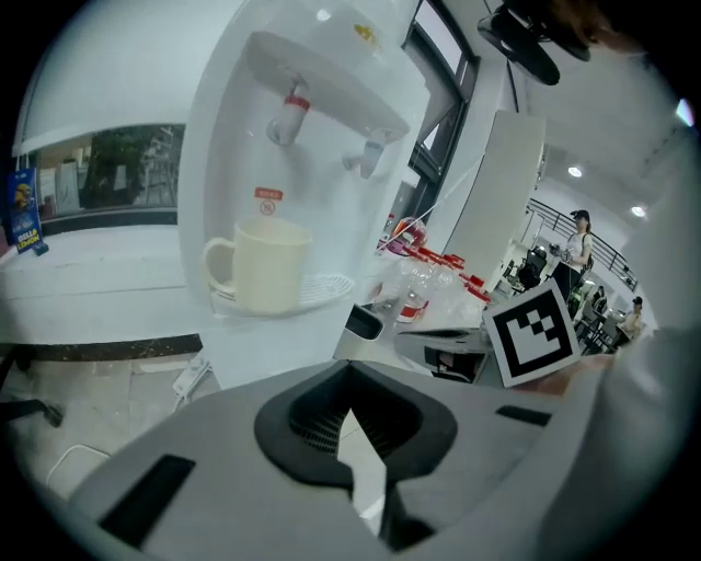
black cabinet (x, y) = Not in this picture.
distance from camera to the spot at pixel 276,191 (cm) = 18.2
